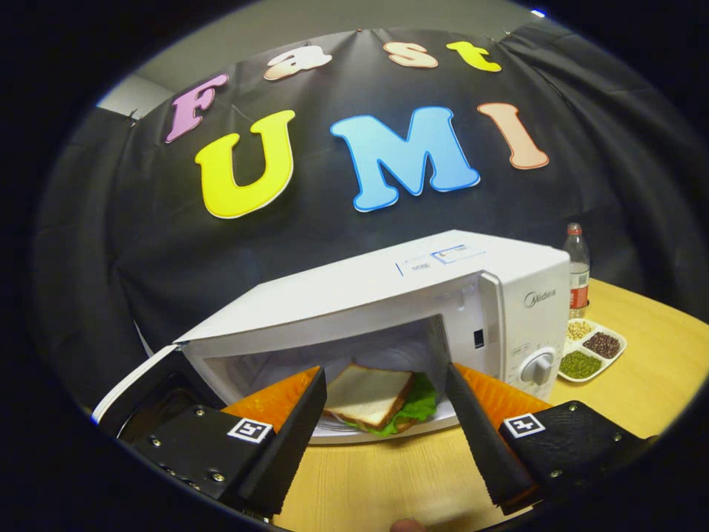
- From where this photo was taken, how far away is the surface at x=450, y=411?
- ~0.224 metres
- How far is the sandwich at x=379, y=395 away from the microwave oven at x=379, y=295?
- ~0.172 metres
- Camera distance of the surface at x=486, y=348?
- ~0.188 metres
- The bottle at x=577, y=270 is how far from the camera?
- ~0.308 metres
